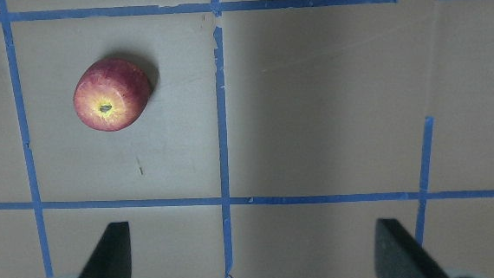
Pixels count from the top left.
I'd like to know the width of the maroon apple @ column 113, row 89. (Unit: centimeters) 7.0 centimeters
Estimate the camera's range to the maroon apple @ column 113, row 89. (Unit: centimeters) 40.2 centimeters
